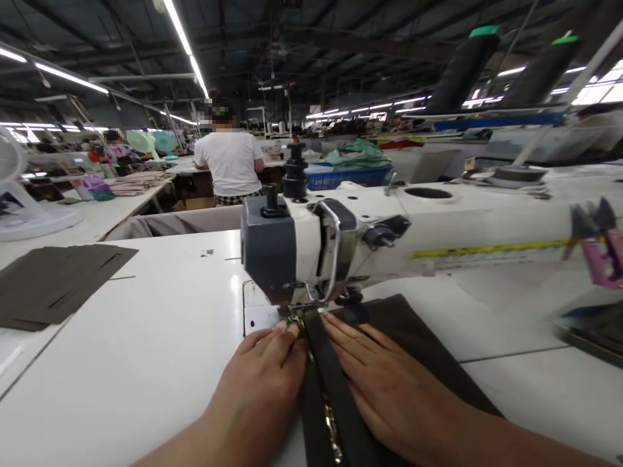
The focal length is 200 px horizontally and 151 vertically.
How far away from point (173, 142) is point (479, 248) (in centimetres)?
451.3

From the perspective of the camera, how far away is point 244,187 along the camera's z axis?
131.4 centimetres

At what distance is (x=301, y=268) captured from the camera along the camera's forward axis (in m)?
0.144

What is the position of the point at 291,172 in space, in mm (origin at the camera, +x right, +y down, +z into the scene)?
(-15, -57, 143)

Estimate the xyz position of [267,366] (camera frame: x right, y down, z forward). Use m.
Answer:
(-0.037, 0.149, 0.167)

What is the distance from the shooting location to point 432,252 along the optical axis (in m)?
0.165

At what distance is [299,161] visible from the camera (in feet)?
0.453

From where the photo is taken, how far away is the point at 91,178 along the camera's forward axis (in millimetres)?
766

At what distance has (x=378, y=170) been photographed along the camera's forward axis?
149.8 cm

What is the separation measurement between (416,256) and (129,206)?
1154 mm

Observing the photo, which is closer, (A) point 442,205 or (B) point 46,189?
(A) point 442,205

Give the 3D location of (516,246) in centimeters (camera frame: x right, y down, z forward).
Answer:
(14.5, 1.2, 18.3)

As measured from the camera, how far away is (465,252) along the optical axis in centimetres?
17.4

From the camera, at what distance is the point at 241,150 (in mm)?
1154

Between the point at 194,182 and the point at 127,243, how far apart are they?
1956mm

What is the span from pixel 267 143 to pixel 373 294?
1746mm

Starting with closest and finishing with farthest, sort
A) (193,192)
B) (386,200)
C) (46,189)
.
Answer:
1. (386,200)
2. (46,189)
3. (193,192)

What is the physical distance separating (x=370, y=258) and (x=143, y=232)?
855 millimetres

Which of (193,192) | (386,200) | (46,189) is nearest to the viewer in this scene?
(386,200)

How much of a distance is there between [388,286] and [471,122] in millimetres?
490

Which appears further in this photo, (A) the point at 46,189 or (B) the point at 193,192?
(B) the point at 193,192

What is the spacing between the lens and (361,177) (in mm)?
1556
